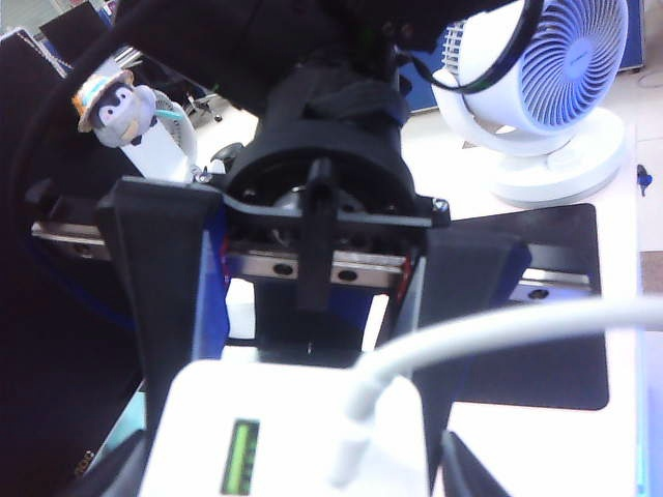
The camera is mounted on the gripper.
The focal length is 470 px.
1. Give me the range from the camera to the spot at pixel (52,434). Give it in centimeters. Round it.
~42 cm
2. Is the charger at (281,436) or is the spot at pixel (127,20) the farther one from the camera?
the spot at pixel (127,20)
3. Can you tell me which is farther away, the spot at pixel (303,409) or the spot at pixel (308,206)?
the spot at pixel (308,206)
